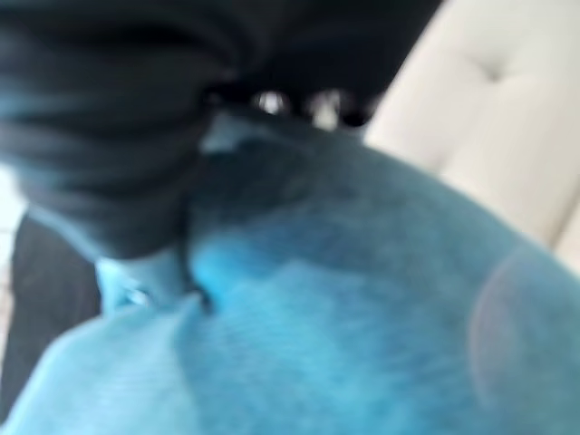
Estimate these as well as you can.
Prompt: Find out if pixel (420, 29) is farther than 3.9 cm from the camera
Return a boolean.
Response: True

